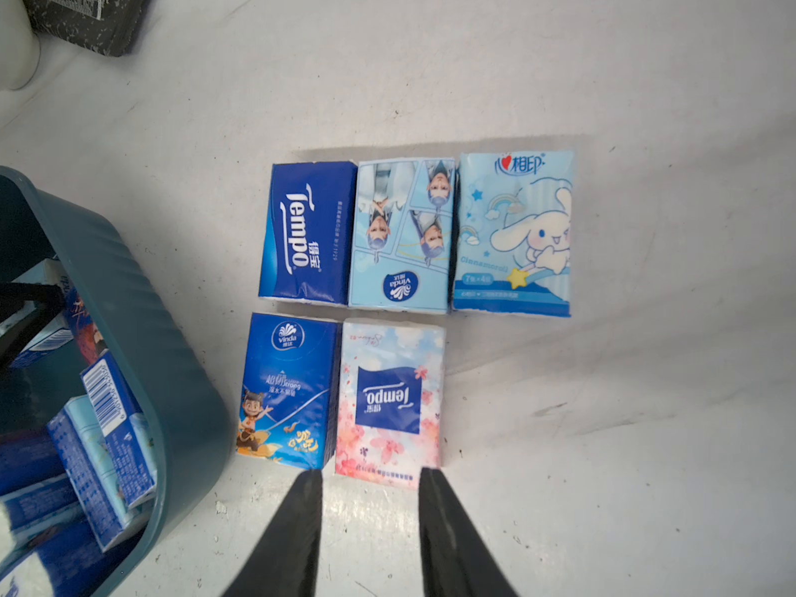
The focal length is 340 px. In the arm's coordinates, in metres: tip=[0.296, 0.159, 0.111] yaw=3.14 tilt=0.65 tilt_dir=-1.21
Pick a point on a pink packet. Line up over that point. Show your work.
Pink packet: pixel (388, 397)
Spot straight below the gripper: (409, 429)
Gap right in the picture ≈ -0.010 m
Gap up in the picture ≈ 0.014 m
Picture right, in the arm's axes = (cos(yaw), sin(yaw)) = (cos(3.14), sin(3.14)) = (-1.000, 0.002)
Picture up, in the arm's axes = (-sin(yaw), cos(yaw)) = (-0.002, -1.000)
Move = gap right × picture right + gap up × picture up = -0.010 × (-1.000, 0.002) + 0.014 × (-0.002, -1.000) = (0.010, -0.014) m
Goal = tip + move = (0.296, 0.159) + (0.010, -0.014) = (0.306, 0.145) m
Distance to move = √(0.010² + (-0.014)²) = 0.017 m
Lined up already (within 0.02 m)? 0.017 < 0.02, so yes
